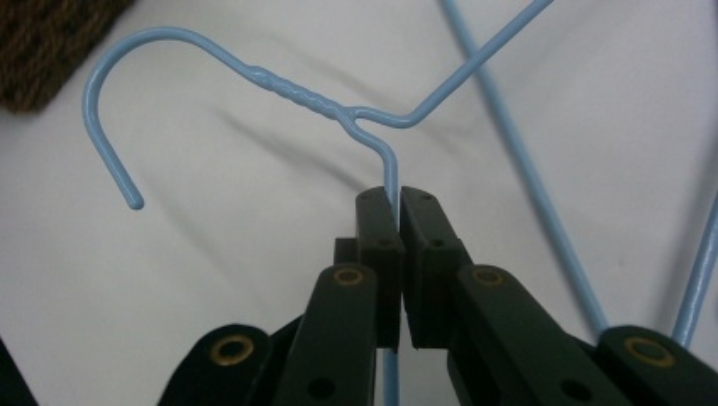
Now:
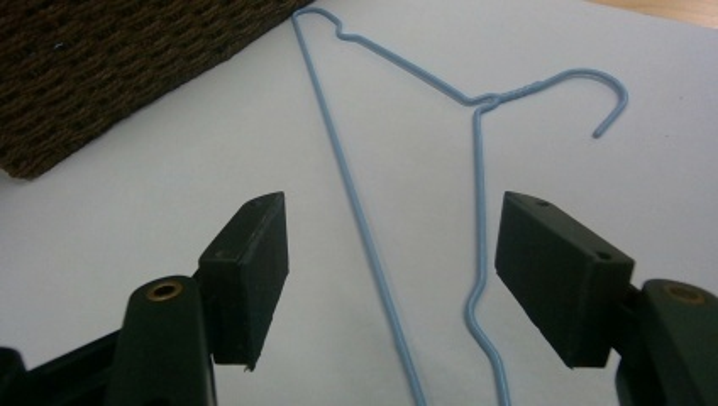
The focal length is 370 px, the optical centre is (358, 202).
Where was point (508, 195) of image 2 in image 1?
on the gripper
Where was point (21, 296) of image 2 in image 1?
[76, 273]
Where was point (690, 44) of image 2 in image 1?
out of view
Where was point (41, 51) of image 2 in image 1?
out of view
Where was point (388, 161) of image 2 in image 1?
[552, 45]
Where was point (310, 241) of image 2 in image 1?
[441, 190]
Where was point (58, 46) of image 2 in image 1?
out of view
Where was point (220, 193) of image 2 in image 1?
[290, 118]
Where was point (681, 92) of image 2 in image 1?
out of view
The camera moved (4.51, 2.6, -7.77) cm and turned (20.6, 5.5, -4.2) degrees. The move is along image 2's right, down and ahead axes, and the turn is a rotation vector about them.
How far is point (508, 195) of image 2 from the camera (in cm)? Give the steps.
In image 1: it moves with the camera, so can't triangulate
Depth ≈ 10.3 cm
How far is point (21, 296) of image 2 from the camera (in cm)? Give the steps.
In image 1: (76, 273)
Lens distortion: small
With the camera's turn undone = (76, 273) rotated by (-20.6, -5.5, 4.2) degrees = (-45, 414)
Parallax in y = 414 - 296 = 118 px
Pixels from centre = 414 - 202 = 212 px
Depth = (focal length × move down - pixels from centre × move ahead) / parallax = (370 × 2.6 - 212 × (-7.77)) / 118 = (962 - (-1647.24)) / 118 = 2609.24 / 118 = 22.1 cm
